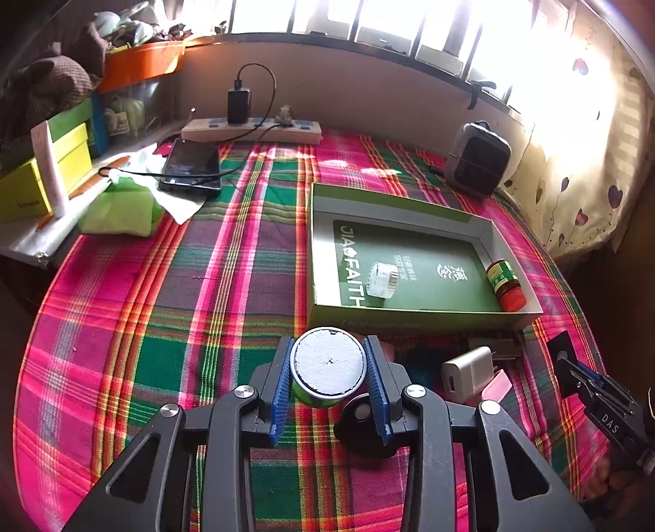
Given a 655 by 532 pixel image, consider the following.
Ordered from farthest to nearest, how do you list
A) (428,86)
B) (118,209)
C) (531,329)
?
(428,86) > (531,329) > (118,209)

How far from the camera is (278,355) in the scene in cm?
10.1

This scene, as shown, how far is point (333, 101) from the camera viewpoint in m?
0.467

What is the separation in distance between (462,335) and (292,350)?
0.162m

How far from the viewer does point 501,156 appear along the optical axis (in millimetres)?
342

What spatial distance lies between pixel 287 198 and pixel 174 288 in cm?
16.1

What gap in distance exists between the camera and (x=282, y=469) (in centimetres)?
11.5

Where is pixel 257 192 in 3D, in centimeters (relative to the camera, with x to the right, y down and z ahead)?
(-7.9, -9.8, 26.9)

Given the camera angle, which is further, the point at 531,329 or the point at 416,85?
the point at 416,85

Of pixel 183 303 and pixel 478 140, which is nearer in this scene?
pixel 183 303

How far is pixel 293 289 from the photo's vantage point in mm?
200

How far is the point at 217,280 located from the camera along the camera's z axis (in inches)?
7.54

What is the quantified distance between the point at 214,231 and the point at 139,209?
0.264 ft

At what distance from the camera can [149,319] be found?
6.14 inches

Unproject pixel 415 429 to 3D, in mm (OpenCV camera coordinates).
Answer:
(27, 45, 62)

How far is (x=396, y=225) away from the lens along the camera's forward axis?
28.1cm

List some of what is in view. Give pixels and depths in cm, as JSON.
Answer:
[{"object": "phone", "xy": [192, 163], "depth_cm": 26.6}, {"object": "small grey heater", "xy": [477, 160], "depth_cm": 36.1}, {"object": "white roll", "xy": [382, 279], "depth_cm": 18.9}, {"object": "red-capped bottle", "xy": [505, 284], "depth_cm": 22.2}, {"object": "green box tray", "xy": [409, 317], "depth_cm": 16.5}, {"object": "pale grey lid", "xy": [329, 364], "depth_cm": 10.6}]

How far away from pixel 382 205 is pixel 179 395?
10.18 inches
